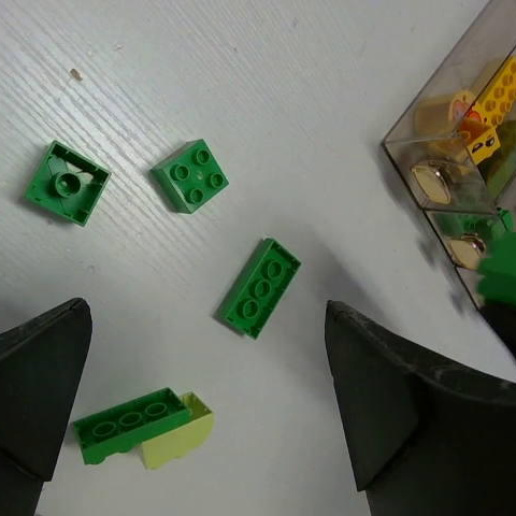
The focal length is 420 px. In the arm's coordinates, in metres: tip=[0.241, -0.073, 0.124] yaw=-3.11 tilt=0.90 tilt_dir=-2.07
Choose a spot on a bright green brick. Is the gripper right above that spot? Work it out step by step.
Bright green brick: pixel (246, 309)
Where the gripper would land: (108, 266)
Offset right in the image ≈ 0.093 m
Offset up in the image ≈ -0.037 m
Image right, in the arm's axes = (cos(yaw), sin(yaw)) = (cos(-3.11), sin(-3.11)) = (-1.000, -0.032)
Image up, in the arm's axes = (-sin(yaw), cos(yaw)) = (0.032, -1.000)
Move = offset right · image right + offset up · image up = 0.093 · (-1.000, -0.032) + (-0.037) · (0.032, -1.000) = (-0.094, 0.034) m
New position = tip + move = (0.241, -0.073) + (-0.094, 0.034) = (0.147, -0.039) m
Distance to move = √((-0.094)² + 0.034²) = 0.100 m
Lined up (within 0.02 m)? 0.100 ≥ 0.02, so no
